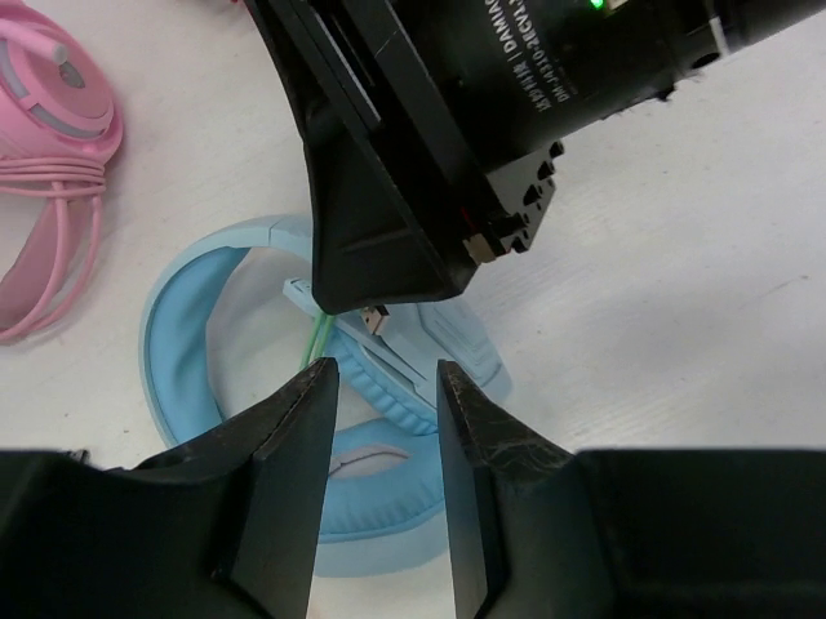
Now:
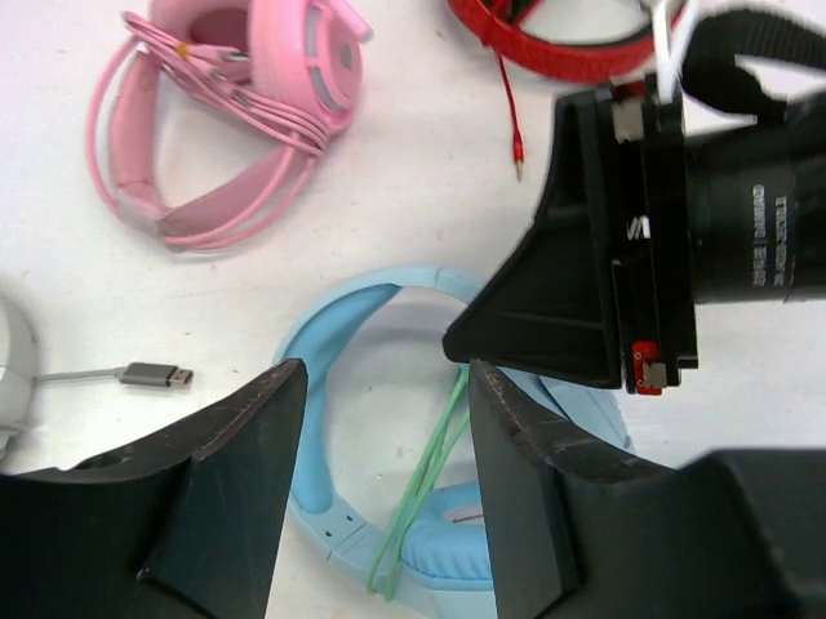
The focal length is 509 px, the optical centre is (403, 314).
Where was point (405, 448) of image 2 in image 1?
hidden
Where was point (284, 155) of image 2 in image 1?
[57, 209]
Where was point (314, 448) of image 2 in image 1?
hidden
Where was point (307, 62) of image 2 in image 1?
[22, 104]
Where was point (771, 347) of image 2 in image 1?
[606, 199]
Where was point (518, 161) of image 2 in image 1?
hidden
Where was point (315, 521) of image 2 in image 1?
hidden
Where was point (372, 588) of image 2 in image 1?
hidden
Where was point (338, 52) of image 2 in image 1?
[56, 75]
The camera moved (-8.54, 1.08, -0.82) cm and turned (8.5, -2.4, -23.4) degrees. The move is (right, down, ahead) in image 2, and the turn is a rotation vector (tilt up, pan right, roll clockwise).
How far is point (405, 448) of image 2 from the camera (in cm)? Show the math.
Match in image 1: hidden, so can't triangulate
Estimated depth: about 32.3 cm
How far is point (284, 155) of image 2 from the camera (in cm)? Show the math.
Match in image 1: (57, 209)
Lens distortion: small
Corrected for the turn = (57, 209) rotated by (-8.5, 2.4, 23.4) degrees = (149, 170)
Shift in x = 149 - 284 = -135 px
Pixels from centre = 149 - 403 = -254 px
Depth = (focal length * move right - pixels from centre * move ahead) / shift = (509 * (-8.54) - (-254) * (-0.82)) / (-135) = (-4346.86 - 208.28) / (-135) = -4555.14 / (-135) = 33.7 cm
